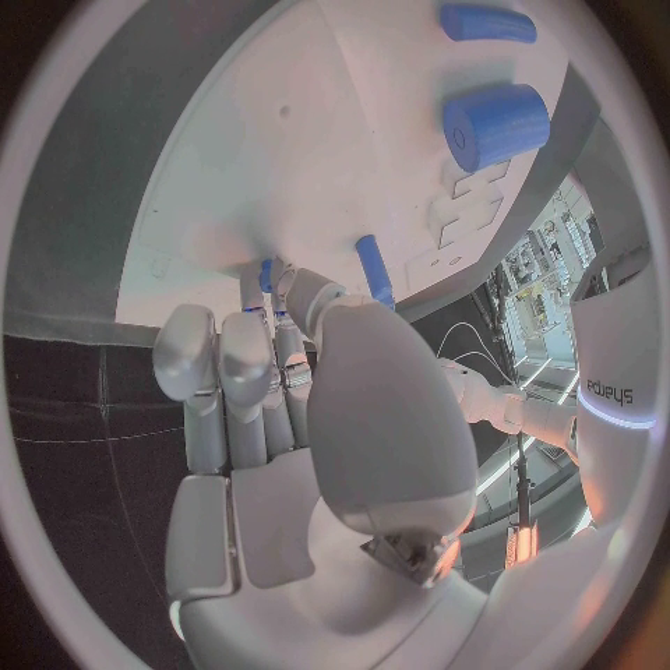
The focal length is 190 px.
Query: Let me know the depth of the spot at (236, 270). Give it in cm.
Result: about 12.5 cm
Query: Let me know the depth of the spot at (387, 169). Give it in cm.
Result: about 9.3 cm
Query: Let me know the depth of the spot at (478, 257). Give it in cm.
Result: about 27.7 cm
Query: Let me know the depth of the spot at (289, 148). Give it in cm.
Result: about 6.8 cm
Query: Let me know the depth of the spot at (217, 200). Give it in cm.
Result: about 7.5 cm
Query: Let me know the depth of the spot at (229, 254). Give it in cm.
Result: about 11.0 cm
